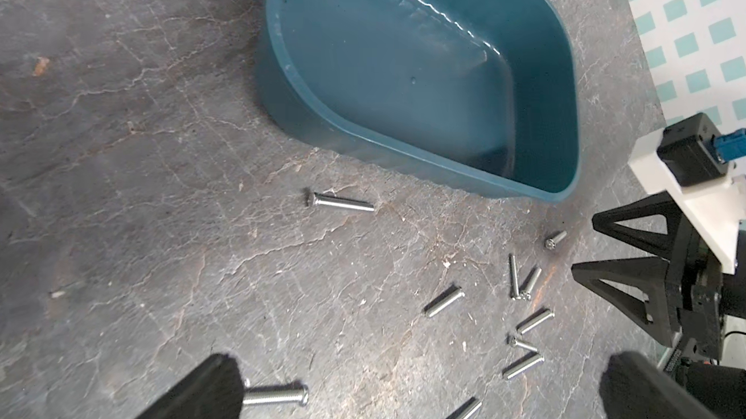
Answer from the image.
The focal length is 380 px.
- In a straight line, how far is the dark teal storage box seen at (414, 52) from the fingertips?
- 23.5cm
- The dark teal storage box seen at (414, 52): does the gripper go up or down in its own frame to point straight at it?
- up
